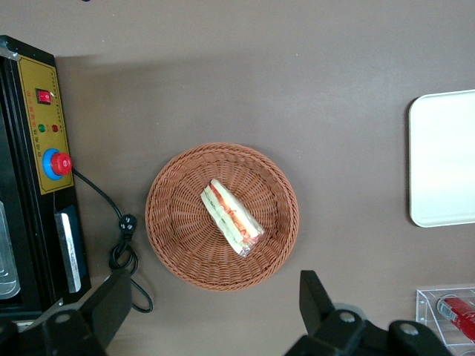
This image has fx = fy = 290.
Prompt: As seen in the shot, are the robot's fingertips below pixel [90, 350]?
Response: no

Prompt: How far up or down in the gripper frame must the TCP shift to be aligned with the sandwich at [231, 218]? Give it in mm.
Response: 66 millimetres down

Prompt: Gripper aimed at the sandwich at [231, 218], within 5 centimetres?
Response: no

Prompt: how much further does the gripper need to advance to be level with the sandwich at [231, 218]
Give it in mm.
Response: 329 millimetres

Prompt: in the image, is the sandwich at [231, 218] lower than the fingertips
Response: no

